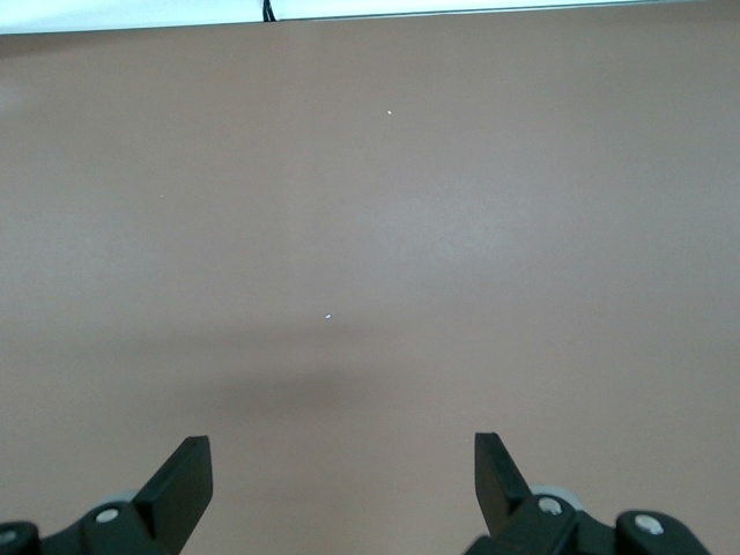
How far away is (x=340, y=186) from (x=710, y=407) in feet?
1.987

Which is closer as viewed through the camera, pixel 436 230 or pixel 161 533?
pixel 161 533

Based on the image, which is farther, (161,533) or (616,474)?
(616,474)

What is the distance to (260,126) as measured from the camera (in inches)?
24.67

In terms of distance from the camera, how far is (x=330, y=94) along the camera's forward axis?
62.3cm

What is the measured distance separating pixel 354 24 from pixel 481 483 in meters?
0.641

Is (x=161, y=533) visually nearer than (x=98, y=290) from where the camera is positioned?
Yes

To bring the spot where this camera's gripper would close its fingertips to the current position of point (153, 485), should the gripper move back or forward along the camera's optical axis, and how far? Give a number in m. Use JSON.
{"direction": "back", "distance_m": 0.046}

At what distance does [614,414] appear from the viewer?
0.627 m

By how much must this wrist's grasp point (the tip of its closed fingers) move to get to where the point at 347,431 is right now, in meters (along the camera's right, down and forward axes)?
(-0.026, 0.158, 0.473)

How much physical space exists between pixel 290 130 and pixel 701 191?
1.894ft

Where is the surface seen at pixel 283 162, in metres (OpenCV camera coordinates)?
(-0.125, -0.164, 0.627)

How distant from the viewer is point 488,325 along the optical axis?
24.71 inches

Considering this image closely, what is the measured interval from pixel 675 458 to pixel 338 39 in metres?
0.757

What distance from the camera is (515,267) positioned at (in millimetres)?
625

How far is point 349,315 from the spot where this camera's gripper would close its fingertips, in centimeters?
46.9

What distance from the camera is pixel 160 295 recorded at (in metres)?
0.637

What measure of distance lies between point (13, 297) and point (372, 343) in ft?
1.723

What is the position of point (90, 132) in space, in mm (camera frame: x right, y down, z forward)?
(-403, -210, 633)

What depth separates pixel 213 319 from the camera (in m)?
0.637

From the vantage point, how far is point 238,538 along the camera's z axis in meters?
0.644

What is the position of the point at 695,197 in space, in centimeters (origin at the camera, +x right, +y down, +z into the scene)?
(44.8, -11.4, 61.5)

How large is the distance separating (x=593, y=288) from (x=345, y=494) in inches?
18.01

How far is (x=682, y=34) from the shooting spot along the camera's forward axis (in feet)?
2.002

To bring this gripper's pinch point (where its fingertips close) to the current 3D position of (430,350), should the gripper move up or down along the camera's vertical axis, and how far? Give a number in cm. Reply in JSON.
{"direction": "down", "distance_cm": 4.1}
